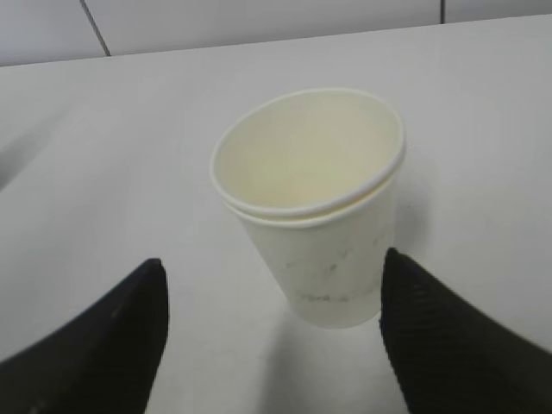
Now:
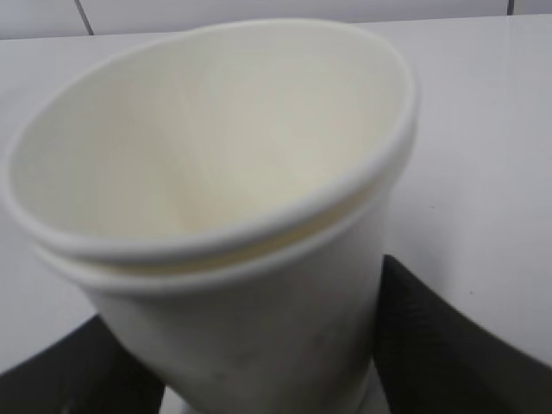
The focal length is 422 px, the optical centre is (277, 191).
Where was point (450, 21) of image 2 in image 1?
[398, 31]
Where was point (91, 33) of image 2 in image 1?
[108, 53]
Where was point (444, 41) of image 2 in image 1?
[394, 49]
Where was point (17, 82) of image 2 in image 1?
[59, 101]
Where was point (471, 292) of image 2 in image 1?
[408, 207]
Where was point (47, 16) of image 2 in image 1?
[67, 42]
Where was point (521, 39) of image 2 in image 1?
[447, 44]
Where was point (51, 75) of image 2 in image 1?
[87, 94]
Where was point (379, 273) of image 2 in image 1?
on the gripper
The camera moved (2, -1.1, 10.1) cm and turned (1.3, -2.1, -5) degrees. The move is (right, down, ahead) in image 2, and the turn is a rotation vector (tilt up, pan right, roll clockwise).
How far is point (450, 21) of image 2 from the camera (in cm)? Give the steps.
In image 1: (398, 31)
Lens distortion: small
With the camera's turn undone = (398, 31) rotated by (-1.3, 2.1, 5) degrees = (427, 52)
Parallax in y = 52 - 21 = 31 px
Pixels from centre = 52 - 191 = -139 px
Depth = (focal length × move down - pixels from centre × move ahead) / parallax = (422 × (-1.1) - (-139) × 10.1) / 31 = (-464.2 - (-1403.9)) / 31 = 939.7 / 31 = 30.3 cm
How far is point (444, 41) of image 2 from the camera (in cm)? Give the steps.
In image 1: (394, 49)
Lens distortion: small
With the camera's turn undone = (394, 49) rotated by (-1.3, 2.1, 5) degrees = (422, 69)
Parallax in y = 69 - 41 = 28 px
Pixels from centre = 69 - 191 = -122 px
Depth = (focal length × move down - pixels from centre × move ahead) / parallax = (422 × (-1.1) - (-122) × 10.1) / 28 = (-464.2 - (-1232.2)) / 28 = 768 / 28 = 27.4 cm
